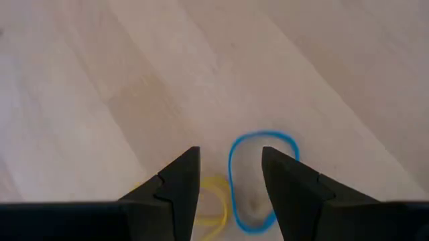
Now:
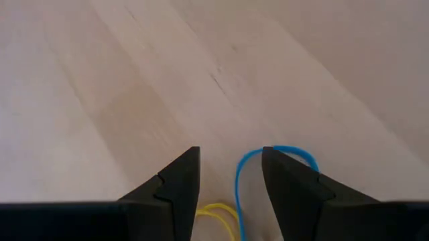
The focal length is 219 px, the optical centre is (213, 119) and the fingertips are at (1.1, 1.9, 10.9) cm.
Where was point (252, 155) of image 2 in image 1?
[245, 138]
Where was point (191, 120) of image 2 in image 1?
[193, 109]
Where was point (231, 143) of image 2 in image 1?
[227, 128]
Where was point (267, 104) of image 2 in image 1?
[259, 96]
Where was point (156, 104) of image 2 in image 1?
[163, 94]
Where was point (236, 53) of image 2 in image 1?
[233, 50]
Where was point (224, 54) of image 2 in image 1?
[223, 51]
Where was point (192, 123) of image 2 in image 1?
[193, 112]
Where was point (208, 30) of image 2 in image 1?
[209, 27]
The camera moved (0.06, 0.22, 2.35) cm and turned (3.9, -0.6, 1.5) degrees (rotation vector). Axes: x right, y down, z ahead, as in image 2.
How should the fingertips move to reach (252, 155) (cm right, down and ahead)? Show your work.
Match in image 1: (245, 138)
Lens distortion: small
Corrected for the turn = (245, 138) rotated by (-3.9, 0.6, -1.5) degrees = (248, 152)
Parallax in x = 248 − 252 = -4 px, too small to triangulate
Depth by eye ≈ 13.2 cm
Right of the camera = (x − centre x) × depth ÷ focal length = (252 − 213) × 13.2 ÷ 219 = 2.4 cm
Down from the camera = (y − centre y) × depth ÷ focal length = (155 − 119) × 13.2 ÷ 219 = 2.2 cm
From the fingertips = (right, down, depth) − fingertips = (2.4, 2.2, 13.2) − (1.1, 1.9, 10.9) = (1.3, 0.3, 2.3) cm
Would closing now pinch that exact spot? no
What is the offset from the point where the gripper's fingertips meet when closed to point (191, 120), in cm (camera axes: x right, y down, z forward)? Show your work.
Match in image 1: (193, 109)
Lens distortion: small
Corrected for the turn = (193, 109) rotated by (-3.9, 0.6, -1.5) degrees = (195, 124)
Parallax in x = 195 − 191 = 4 px, too small to triangulate
Depth by eye ≈ 14.2 cm
Right of the camera = (x − centre x) × depth ÷ focal length = (191 − 213) × 14.2 ÷ 219 = -1.4 cm
Down from the camera = (y − centre y) × depth ÷ focal length = (120 − 119) × 14.2 ÷ 219 = 0.1 cm
From the fingertips = (right, down, depth) − fingertips = (-1.4, 0.1, 14.2) − (1.1, 1.9, 10.9) = (-2.5, -1.8, 3.3) cm
Would closing now pinch that exact spot? no
